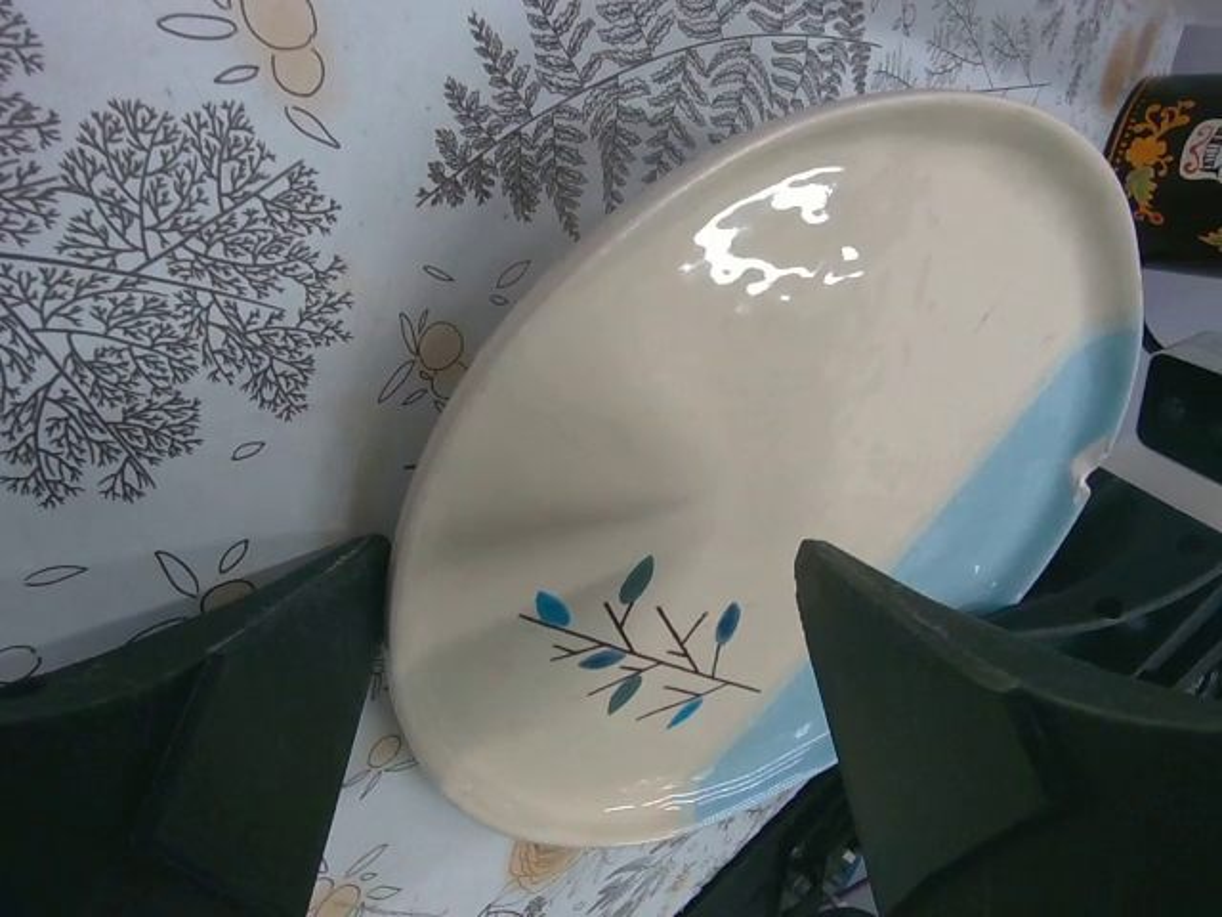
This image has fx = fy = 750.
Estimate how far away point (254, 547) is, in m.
0.133
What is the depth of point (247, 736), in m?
0.092
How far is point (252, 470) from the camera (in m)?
0.128
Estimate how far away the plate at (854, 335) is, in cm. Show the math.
True span ≈ 19.2 cm
Edges: (418, 756), (1099, 157)
Span in pixels = √((1099 − 418)² + (756 − 157)²) = 907 px
Depth = focal length × true span ÷ span in pixels = 750 × 19.2 ÷ 907 = 15.9 cm
